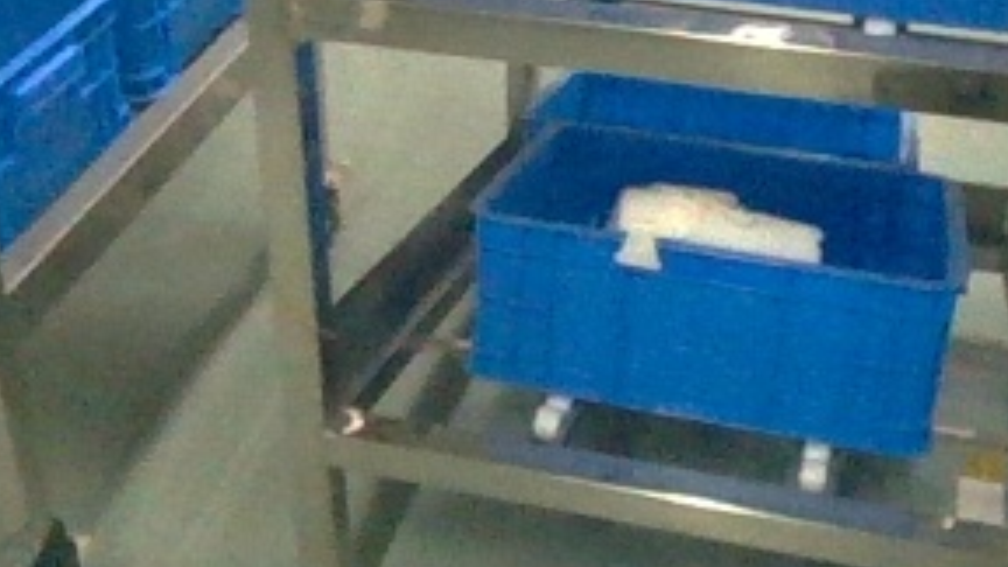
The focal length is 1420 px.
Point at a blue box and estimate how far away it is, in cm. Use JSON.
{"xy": [824, 355], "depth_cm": 121.4}
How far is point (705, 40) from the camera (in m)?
0.971
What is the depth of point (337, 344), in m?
1.296
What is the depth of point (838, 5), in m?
0.992
